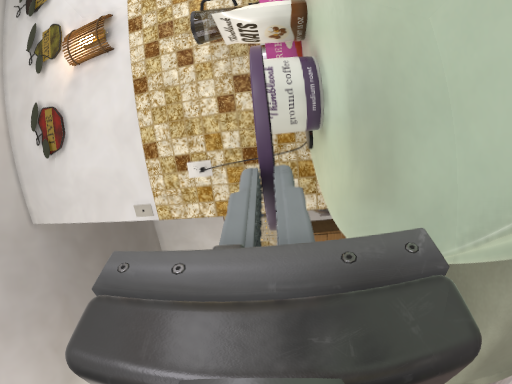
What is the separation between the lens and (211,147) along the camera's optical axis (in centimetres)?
115.9

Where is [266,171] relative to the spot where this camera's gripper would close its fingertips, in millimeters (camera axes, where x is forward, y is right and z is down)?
(-5, -1, -5)

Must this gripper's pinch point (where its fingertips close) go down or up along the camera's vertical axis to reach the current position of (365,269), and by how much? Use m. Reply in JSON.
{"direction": "down", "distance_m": 0.029}

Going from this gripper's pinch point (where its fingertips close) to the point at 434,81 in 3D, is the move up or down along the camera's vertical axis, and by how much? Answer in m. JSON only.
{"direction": "up", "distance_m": 0.051}

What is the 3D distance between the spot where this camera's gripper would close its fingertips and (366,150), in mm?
133

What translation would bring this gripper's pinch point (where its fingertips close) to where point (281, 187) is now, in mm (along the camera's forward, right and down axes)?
(-30, 6, 5)

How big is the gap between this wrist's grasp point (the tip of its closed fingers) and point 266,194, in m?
0.01

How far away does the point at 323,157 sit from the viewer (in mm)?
520

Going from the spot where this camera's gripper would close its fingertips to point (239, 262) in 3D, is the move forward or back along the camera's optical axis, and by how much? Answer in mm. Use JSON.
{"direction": "back", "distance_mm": 91}

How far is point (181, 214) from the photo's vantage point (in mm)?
1286

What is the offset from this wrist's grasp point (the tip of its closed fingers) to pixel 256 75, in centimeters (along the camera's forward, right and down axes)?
(-0.9, -0.7, -6.8)

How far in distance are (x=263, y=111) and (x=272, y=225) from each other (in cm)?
8.8

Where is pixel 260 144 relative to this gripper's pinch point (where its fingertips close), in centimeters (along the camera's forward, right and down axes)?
(-1.1, -0.5, -2.1)

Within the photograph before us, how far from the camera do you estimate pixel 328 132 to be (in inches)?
17.09

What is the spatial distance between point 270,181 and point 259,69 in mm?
74

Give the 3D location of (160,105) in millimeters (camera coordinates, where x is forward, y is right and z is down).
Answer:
(1111, -452, -409)

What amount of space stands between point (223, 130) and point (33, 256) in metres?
1.76

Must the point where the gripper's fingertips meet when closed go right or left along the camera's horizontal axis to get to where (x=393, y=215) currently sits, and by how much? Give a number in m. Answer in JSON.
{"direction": "right", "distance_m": 0.102}

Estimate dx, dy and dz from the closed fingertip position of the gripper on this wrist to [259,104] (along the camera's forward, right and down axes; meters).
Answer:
(-0.013, -0.005, -0.046)

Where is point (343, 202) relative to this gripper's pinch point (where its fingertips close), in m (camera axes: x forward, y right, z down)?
(0.204, 0.123, 0.023)
